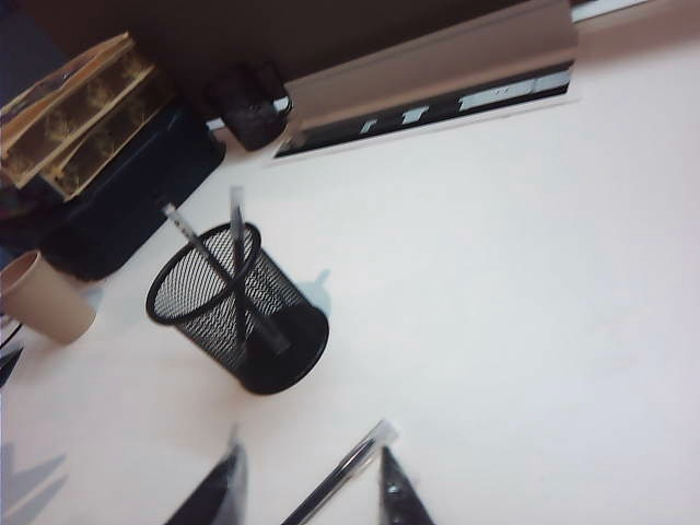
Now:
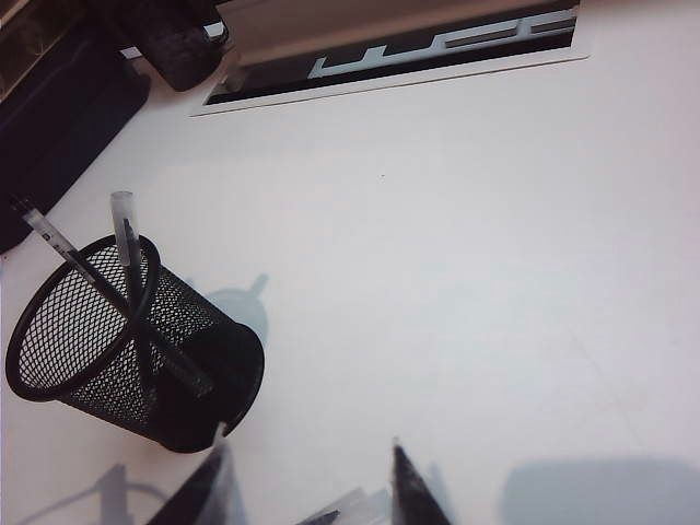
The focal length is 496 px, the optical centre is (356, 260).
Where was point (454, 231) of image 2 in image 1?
[477, 227]
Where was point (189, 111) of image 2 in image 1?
[262, 163]
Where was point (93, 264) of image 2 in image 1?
[208, 245]
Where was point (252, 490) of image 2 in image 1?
[321, 416]
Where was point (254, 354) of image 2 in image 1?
[321, 325]
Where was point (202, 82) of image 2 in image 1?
[270, 143]
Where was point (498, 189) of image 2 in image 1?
[511, 195]
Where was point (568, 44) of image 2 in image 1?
[564, 92]
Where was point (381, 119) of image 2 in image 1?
[418, 157]
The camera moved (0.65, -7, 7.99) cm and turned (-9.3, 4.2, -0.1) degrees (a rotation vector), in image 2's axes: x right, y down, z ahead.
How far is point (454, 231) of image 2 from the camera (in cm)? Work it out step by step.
Match in image 1: (477, 227)
Lens distortion: small
Without the rotation = (477, 227) rotated by (9.3, -4.2, 0.1) degrees = (442, 146)
Disparity in y = 146 - 231 = -85 px
Pixels from centre = 146 - 260 = -114 px
Depth = (focal length * move down - pixels from centre * move ahead) / disparity = (496 * (-7) - (-114) * 7.99) / (-85) = (-3472 - (-910.86)) / (-85) = -2561.14 / (-85) = 30.1 cm
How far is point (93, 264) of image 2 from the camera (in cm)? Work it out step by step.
Match in image 1: (208, 245)
Lens distortion: small
Without the rotation = (208, 245) rotated by (9.3, -4.2, 0.1) degrees = (164, 162)
Disparity in y = 162 - 264 = -102 px
Pixels from centre = 162 - 260 = -98 px
Depth = (focal length * move down - pixels from centre * move ahead) / disparity = (496 * (-7) - (-98) * 7.99) / (-102) = (-3472 - (-783.02)) / (-102) = -2688.98 / (-102) = 26.4 cm
